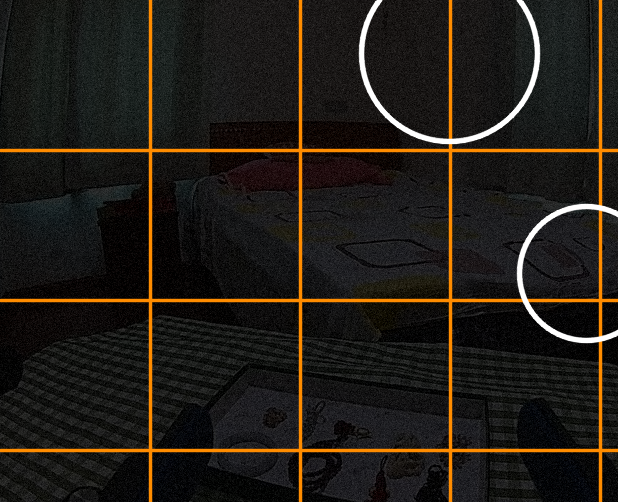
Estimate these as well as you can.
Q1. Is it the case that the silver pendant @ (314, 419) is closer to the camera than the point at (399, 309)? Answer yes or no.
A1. yes

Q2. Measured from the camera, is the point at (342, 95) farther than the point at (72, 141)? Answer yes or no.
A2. yes

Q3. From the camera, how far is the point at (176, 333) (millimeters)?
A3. 810

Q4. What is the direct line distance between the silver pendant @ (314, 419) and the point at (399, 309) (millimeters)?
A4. 343

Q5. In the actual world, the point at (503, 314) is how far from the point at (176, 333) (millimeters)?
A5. 699

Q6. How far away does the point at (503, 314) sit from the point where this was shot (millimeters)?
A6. 890

